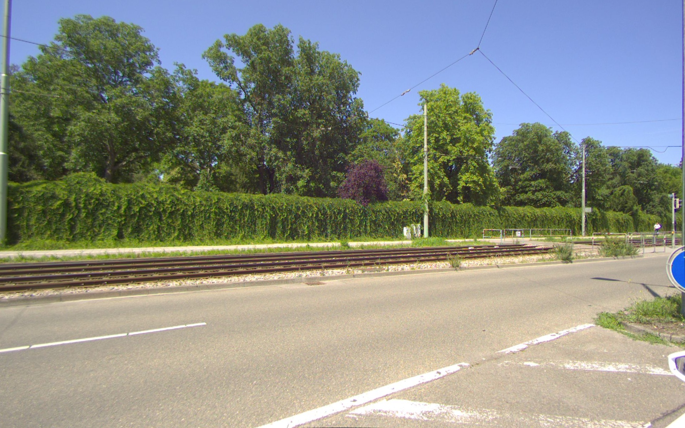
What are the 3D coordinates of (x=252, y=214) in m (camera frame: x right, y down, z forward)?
(-5.57, -0.10, 21.09)

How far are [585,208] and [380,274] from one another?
43744mm

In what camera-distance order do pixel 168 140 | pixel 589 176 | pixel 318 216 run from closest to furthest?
pixel 318 216 → pixel 168 140 → pixel 589 176

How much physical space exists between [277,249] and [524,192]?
1569 inches

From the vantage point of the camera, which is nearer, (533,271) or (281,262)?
(533,271)

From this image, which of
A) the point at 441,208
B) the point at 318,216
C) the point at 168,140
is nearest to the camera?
the point at 318,216

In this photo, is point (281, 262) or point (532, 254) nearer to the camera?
point (281, 262)

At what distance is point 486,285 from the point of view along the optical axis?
8.34 meters

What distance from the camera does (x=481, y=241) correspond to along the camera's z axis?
24.4 meters

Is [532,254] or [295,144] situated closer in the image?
[532,254]

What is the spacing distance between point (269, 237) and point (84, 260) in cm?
1046

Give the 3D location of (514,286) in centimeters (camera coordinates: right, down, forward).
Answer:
(386, 154, 798)

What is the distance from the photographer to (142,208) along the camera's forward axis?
17961mm

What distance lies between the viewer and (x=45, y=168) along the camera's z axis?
33513 millimetres

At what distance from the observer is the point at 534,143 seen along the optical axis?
45.9m

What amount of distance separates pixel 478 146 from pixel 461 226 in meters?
8.17

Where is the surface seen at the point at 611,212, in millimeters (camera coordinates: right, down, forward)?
(35913, -570, 47305)

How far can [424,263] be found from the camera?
38.9 feet

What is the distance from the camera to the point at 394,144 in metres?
46.7

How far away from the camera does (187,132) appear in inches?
977

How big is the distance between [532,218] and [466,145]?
12.3 metres

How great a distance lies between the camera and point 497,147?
5368 cm

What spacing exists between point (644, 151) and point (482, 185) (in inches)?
1823
